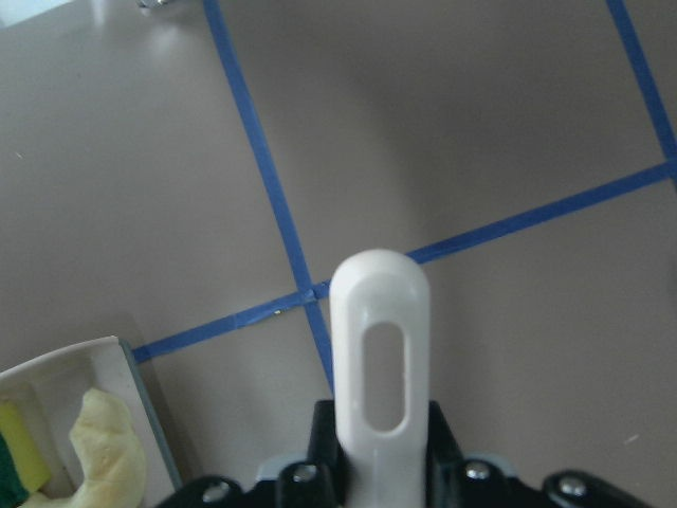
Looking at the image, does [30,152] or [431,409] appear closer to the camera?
[431,409]

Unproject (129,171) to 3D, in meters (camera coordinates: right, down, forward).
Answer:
(-0.139, -0.055, 0.324)

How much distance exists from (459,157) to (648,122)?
0.390 ft

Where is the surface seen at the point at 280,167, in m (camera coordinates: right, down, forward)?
(-0.038, -0.057, 0.318)

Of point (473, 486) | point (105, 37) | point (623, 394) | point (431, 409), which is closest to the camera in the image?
point (473, 486)

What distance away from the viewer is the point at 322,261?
1.039 feet

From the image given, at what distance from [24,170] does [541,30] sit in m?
0.35

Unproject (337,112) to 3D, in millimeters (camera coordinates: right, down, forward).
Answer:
(-1, -92, 317)

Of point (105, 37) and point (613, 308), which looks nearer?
point (613, 308)

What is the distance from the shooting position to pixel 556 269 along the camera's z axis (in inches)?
12.12

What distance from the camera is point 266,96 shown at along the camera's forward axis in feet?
1.05

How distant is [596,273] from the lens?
307 mm

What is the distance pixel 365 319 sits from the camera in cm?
12.9

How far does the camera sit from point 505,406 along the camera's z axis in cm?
30.9

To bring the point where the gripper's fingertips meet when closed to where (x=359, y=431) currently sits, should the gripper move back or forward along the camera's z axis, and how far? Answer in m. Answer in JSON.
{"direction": "back", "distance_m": 0.030}

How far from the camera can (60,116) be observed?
1.074ft

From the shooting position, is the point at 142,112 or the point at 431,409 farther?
the point at 142,112

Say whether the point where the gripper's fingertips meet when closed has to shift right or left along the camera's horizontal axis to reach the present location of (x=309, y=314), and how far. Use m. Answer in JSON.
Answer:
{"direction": "left", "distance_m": 0.032}

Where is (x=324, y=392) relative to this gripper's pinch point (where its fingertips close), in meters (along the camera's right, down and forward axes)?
(-0.022, 0.030, 0.156)

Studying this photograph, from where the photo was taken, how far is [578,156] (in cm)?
30.8

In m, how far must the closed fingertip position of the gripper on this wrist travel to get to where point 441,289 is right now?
0.16

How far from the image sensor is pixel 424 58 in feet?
1.03

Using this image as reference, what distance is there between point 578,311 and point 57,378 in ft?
1.12

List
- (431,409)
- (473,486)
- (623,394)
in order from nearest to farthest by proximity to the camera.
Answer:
(473,486) < (431,409) < (623,394)

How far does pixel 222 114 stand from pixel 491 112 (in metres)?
0.17

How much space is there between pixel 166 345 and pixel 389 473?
0.23 meters

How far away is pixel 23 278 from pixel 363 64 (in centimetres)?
26.6
